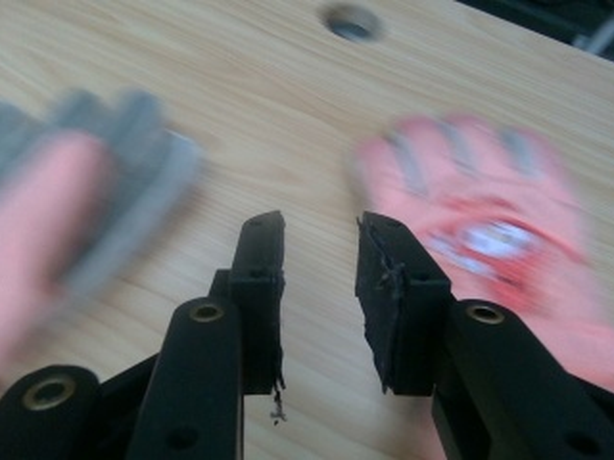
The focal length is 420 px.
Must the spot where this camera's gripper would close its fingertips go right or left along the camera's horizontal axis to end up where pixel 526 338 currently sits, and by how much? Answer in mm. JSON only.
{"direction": "right", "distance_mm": 33}

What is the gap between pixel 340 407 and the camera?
185 millimetres

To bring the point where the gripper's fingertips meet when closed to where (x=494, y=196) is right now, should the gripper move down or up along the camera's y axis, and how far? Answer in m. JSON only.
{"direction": "up", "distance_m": 0.022}

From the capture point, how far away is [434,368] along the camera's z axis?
0.079 meters

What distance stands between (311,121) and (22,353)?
0.201 m

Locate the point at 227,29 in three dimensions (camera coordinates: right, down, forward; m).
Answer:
(-0.058, -0.147, 0.300)

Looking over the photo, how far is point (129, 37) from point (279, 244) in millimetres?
261

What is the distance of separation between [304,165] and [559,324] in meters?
0.149

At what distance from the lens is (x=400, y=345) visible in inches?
3.07

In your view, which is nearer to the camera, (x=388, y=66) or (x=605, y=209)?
(x=605, y=209)

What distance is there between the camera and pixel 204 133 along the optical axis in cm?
24.8

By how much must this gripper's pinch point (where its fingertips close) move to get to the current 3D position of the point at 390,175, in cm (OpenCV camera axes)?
(3.9, -3.3, 9.5)

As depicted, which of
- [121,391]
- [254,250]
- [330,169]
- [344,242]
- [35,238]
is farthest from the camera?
[330,169]

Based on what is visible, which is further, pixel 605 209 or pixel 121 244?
pixel 605 209

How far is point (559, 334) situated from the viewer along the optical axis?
0.557 feet

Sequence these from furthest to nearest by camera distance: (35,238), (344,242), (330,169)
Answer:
(330,169), (344,242), (35,238)

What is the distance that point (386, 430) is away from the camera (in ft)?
0.603

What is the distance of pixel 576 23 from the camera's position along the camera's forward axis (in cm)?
154.3

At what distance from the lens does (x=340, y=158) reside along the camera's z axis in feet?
0.843

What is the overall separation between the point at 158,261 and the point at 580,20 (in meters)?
1.879

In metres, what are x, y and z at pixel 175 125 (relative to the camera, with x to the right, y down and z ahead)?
(-0.080, -0.063, 0.246)

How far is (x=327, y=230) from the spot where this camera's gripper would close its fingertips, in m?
0.117

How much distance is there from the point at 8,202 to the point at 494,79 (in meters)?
0.326

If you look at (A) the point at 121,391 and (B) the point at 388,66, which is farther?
(B) the point at 388,66

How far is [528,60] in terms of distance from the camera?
34.5cm

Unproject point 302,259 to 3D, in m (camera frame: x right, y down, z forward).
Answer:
(-0.003, 0.015, 0.218)

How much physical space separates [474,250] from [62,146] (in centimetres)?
18.6
